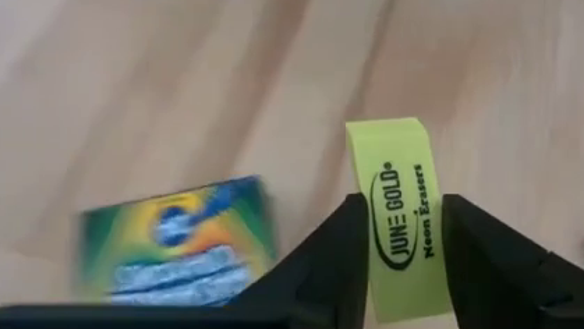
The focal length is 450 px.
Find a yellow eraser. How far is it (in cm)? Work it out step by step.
Position in the image: (389, 141)
Edges: (387, 120), (416, 317)
Size in pixels = sqrt((416 - 387)^2 + (317 - 120)^2) = 199 px
Physical size: about 4.5 cm
Depth = focal length * physical size / size in pixels = 450 * 4.5 / 199 = 10.2 cm
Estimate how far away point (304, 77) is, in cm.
23.6
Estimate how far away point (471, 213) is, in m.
0.09
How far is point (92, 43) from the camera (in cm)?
24.5
